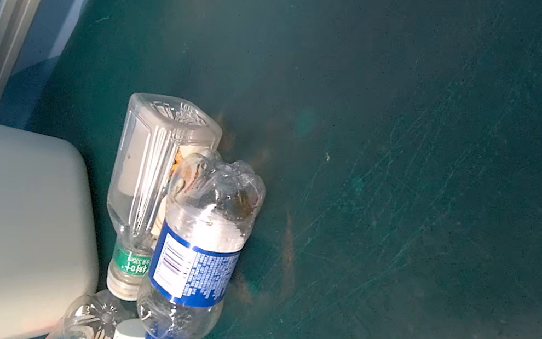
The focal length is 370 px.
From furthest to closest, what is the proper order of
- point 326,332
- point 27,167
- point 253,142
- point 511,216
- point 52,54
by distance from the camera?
1. point 52,54
2. point 27,167
3. point 253,142
4. point 326,332
5. point 511,216

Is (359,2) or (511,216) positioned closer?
(511,216)

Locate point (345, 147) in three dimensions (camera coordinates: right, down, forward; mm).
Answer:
(44, -12, 224)

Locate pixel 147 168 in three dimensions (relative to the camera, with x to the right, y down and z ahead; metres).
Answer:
(-0.085, 0.000, 0.249)

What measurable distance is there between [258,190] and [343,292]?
0.255ft

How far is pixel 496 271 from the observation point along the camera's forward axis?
17.1 centimetres

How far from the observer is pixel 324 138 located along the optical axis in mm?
233

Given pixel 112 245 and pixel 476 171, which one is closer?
pixel 476 171

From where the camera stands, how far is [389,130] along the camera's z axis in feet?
0.68

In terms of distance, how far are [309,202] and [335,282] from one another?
4.8 cm

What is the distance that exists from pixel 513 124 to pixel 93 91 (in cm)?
40.8

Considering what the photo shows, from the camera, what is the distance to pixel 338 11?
0.24 m

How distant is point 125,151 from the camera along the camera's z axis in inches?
10.44

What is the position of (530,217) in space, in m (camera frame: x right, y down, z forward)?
(0.113, 0.020, 0.166)

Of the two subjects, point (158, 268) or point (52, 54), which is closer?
point (158, 268)

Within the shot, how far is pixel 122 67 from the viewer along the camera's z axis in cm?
38.7

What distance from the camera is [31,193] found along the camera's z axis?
0.34 m

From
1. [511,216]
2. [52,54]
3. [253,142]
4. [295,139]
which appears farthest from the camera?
[52,54]

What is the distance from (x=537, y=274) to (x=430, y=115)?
83 mm

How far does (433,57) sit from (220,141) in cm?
15.6

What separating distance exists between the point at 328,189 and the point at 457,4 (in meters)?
0.11

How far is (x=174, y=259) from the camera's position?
0.740 feet

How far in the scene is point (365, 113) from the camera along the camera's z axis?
21.8 centimetres
